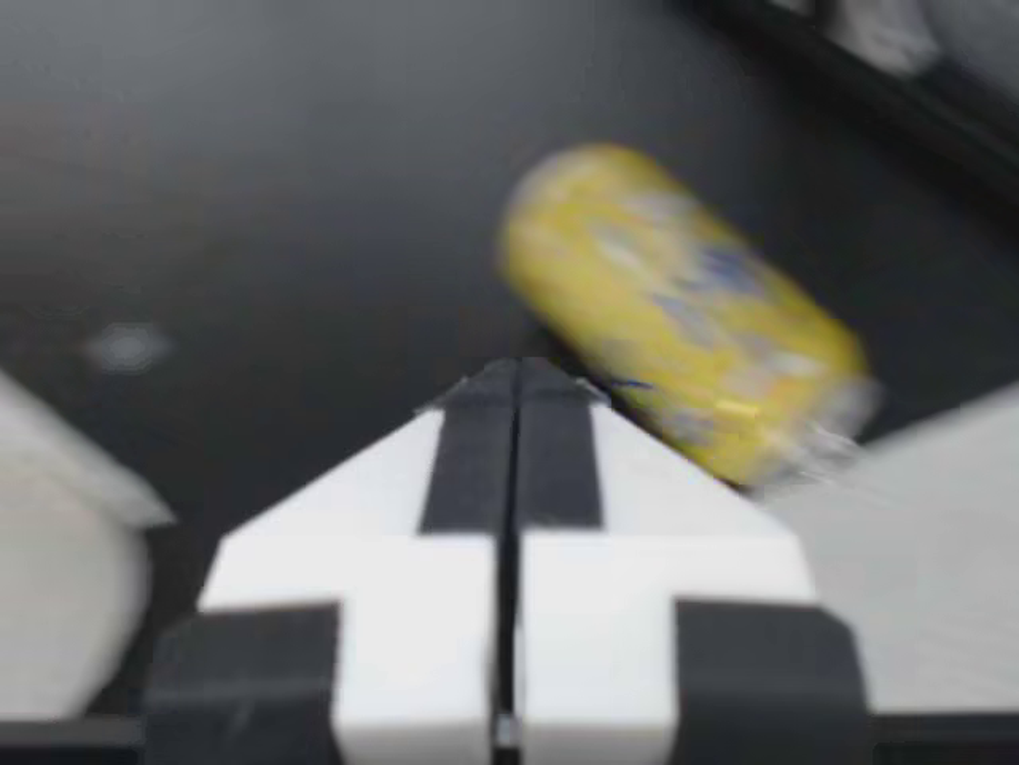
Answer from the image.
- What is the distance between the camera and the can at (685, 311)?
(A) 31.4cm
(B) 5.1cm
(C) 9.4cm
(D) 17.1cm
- (A)
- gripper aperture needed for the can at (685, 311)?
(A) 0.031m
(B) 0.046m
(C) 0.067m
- (C)
